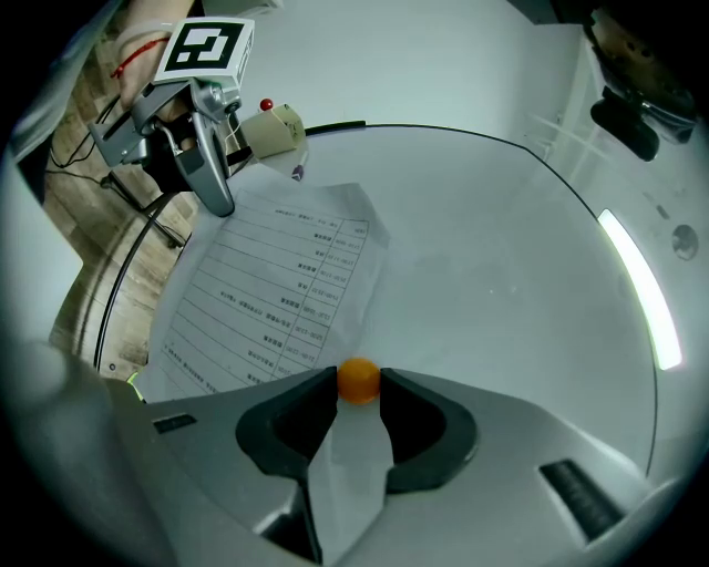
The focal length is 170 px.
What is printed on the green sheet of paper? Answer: The paper is white, with a printed table.
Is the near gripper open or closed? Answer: It is closed on a small round object.
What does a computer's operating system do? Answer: It manages the hardware and lets other programs run.
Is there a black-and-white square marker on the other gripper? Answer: Yes, on its top.
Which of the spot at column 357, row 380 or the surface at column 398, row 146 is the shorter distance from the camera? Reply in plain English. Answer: The spot at column 357, row 380 is closest.
